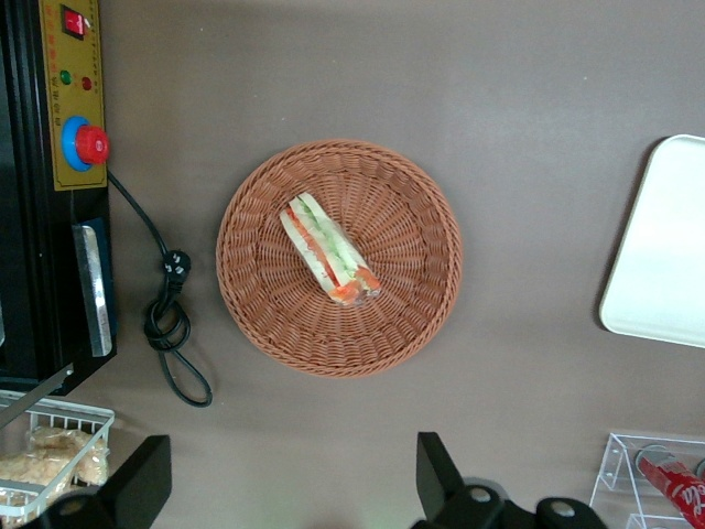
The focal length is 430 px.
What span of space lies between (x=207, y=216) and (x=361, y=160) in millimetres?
215

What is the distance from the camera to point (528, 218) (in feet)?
1.827

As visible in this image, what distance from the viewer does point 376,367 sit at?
0.546 meters

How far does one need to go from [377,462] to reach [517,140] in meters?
0.495

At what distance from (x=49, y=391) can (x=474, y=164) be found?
21.71 inches

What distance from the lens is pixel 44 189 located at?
0.427 meters

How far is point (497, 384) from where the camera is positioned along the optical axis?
0.612 meters

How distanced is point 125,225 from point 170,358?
19.3cm

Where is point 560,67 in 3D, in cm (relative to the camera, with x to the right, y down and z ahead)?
(24.8, -24.5, 51.5)

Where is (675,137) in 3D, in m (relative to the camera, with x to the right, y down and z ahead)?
(0.399, -0.165, 0.530)

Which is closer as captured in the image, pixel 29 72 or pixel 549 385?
pixel 29 72

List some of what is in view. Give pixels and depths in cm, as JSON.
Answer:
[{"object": "sandwich", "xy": [328, 249], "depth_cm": 46.2}]

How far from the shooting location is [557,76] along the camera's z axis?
20.35 inches

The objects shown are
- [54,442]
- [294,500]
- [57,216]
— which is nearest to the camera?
[57,216]

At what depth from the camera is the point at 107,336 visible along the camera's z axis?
1.613 feet

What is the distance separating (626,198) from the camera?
55.1cm

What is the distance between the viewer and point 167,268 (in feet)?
1.761

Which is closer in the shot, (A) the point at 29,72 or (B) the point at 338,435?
(A) the point at 29,72
